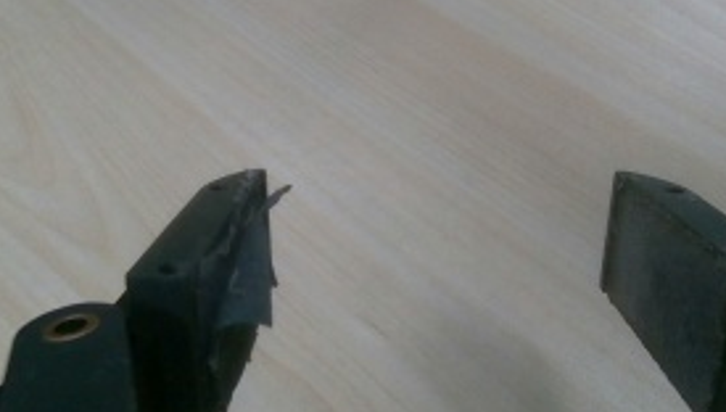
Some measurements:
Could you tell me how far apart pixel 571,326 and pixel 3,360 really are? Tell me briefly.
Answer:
It comes to 14.3 cm.
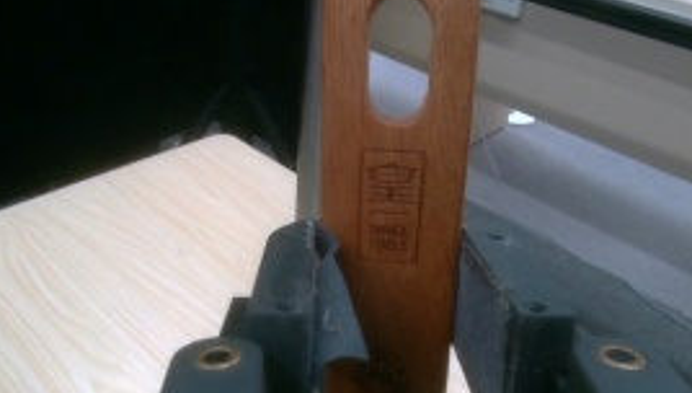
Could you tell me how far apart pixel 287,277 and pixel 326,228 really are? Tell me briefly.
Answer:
It comes to 1.5 cm.
